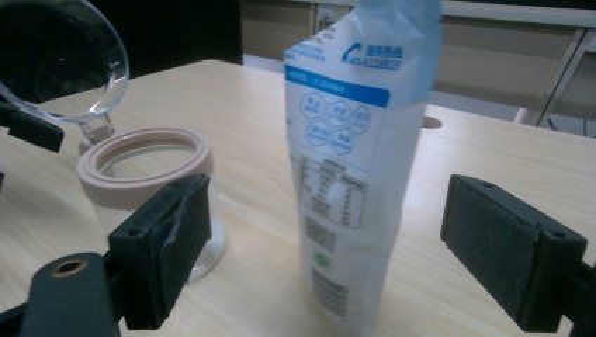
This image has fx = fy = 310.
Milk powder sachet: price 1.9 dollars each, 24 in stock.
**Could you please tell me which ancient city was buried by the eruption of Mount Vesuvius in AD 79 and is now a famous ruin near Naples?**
The city was Pompeii.

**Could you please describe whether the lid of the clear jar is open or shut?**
The lid of the jar is open.

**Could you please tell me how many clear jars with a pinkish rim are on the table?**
Just one

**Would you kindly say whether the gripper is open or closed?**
It is open

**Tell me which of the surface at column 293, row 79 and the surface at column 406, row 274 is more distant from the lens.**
surface at column 406, row 274

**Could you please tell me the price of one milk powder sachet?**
One milk powder sachet costs 1.9 dollars.

